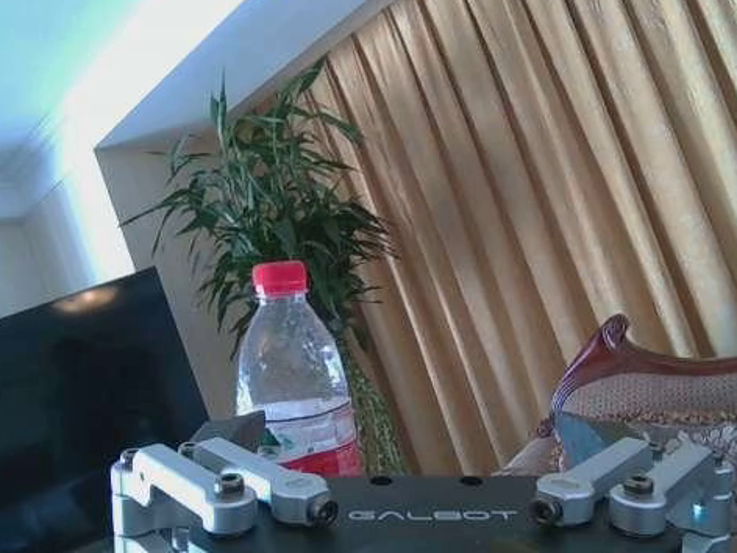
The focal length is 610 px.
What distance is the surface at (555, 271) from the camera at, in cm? 238.8 cm
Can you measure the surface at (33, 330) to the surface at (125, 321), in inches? 13.1 in
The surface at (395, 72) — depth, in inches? 104.3 in
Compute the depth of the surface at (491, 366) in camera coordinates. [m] 2.623 m
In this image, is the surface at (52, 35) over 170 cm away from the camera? yes
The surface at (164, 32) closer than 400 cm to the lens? yes
